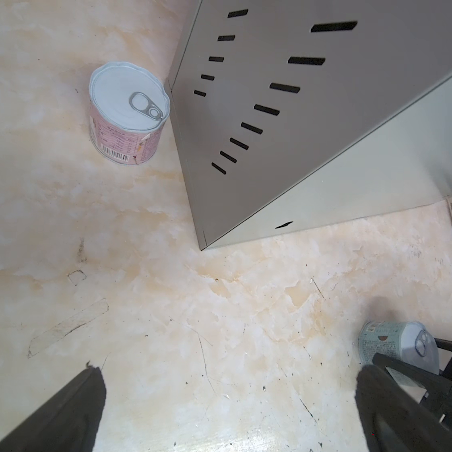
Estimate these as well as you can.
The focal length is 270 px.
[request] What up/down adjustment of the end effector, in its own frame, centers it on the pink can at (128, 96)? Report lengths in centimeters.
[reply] up 7.9 cm
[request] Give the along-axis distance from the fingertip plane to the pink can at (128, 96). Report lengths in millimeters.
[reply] 228 mm
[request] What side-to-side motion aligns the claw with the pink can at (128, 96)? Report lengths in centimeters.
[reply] left 9.3 cm
